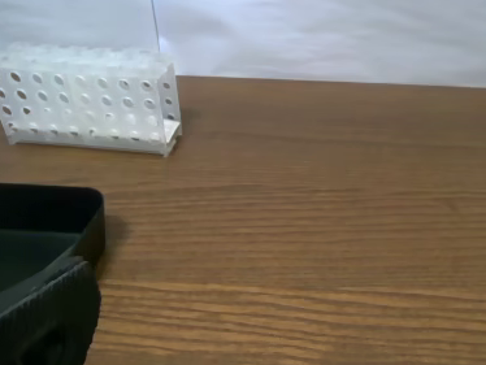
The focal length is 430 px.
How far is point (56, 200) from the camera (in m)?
0.329
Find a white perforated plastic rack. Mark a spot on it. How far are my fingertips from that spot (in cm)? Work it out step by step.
Where the fingertips would meet: pixel (306, 281), depth ≈ 9.8 cm
White perforated plastic rack: pixel (79, 96), depth ≈ 44.0 cm
Forward = object depth - fingertip depth = 44.0 - 9.8 = 34.2 cm
Right of the fingertips ≈ -23.4 cm
Down from the fingertips ≈ -9.0 cm
Total distance = √(forward² + right² + down²) = √(34.2² + (-23.4)² + (-9.0)²) = 42.4 cm
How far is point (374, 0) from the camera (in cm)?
56.9
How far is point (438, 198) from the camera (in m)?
0.407
